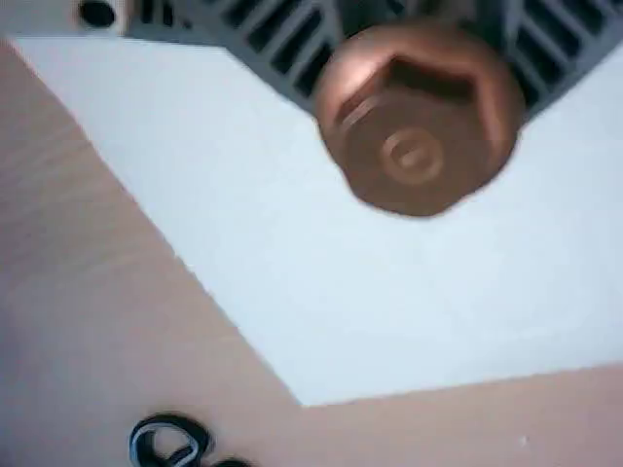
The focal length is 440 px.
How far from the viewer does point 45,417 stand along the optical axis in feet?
0.66

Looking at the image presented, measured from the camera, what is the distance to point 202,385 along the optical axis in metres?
0.20

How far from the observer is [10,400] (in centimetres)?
19.9

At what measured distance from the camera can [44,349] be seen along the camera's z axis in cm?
19.8

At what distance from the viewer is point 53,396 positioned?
7.90 inches

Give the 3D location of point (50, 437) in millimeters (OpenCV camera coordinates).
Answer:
(-119, 93, 201)

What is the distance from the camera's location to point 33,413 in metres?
0.20

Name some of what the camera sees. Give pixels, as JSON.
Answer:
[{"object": "bolt", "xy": [419, 127]}]

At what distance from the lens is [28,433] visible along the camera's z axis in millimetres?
200

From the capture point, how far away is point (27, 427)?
0.20 m
